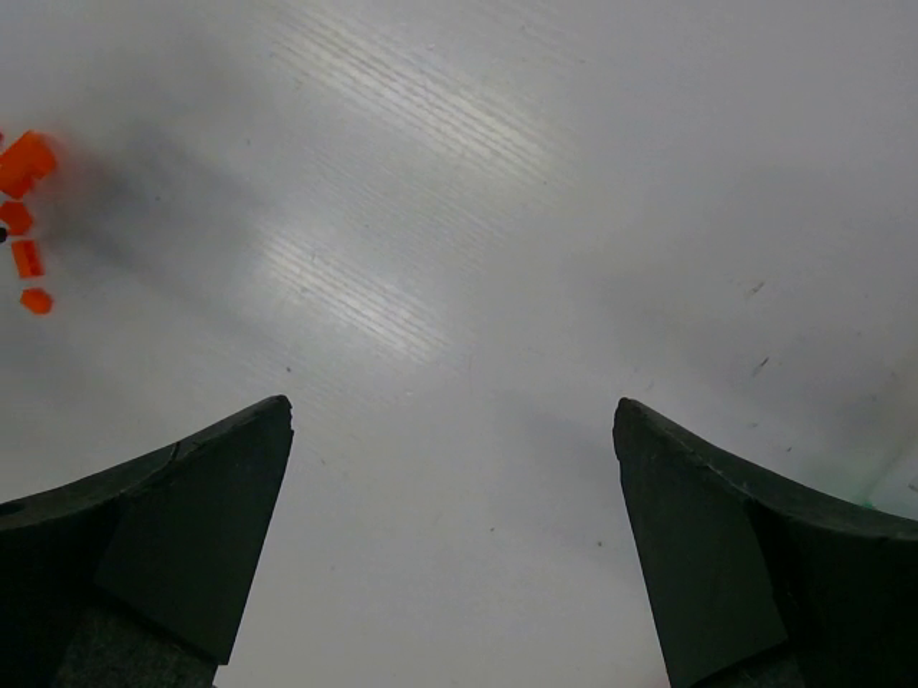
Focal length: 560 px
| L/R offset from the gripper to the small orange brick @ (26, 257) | Left 28.1 centimeters. |
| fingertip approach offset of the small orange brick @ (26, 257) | 18.6 centimeters. |
